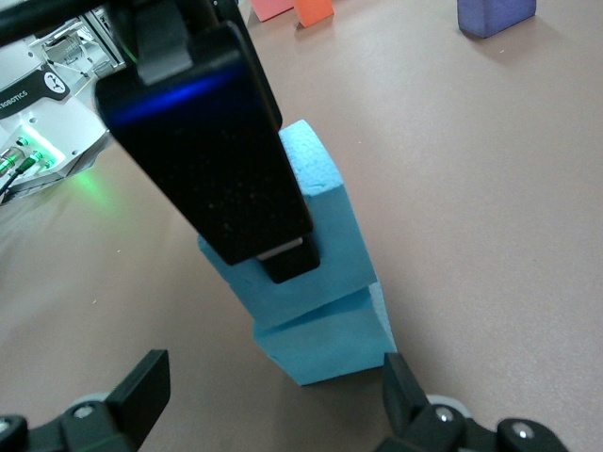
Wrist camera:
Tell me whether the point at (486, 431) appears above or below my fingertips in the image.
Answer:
In the image, the point at (486, 431) is below the fingertips.
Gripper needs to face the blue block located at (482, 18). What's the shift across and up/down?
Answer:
206 mm to the right and 257 mm up to line up with the blue block located at (482, 18).
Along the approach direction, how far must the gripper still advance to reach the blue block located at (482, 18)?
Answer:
255 mm from the fingertips.
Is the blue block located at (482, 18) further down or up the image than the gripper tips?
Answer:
The blue block located at (482, 18) is further up in the image.
